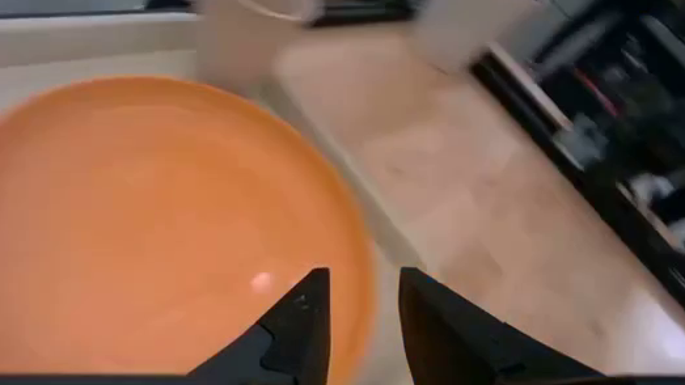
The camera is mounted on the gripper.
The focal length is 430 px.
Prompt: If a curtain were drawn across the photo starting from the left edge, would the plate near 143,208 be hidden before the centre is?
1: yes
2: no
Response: 1

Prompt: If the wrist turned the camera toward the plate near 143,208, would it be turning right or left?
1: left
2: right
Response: 1

